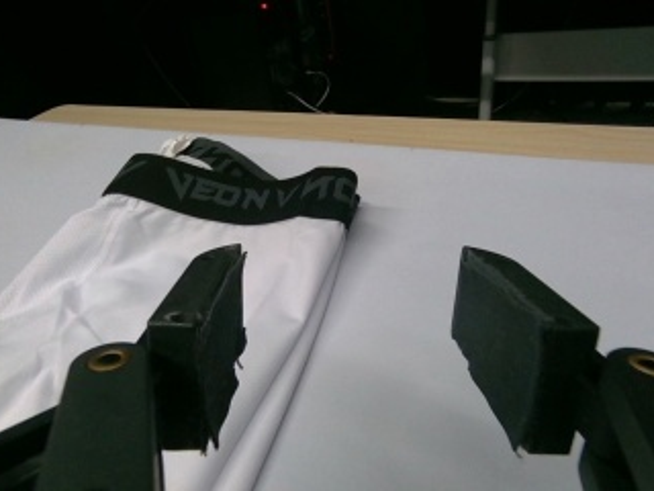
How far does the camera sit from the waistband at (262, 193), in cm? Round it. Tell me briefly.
Somewhere near 27 cm.
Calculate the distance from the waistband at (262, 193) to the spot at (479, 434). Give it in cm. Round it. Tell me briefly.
That's roughly 17 cm.
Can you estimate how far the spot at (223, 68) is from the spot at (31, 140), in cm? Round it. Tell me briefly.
Around 101 cm, point to point.
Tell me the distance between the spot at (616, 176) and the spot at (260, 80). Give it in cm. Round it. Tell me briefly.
That's roughly 129 cm.
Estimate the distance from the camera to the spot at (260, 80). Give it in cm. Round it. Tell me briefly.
The depth is 140 cm.
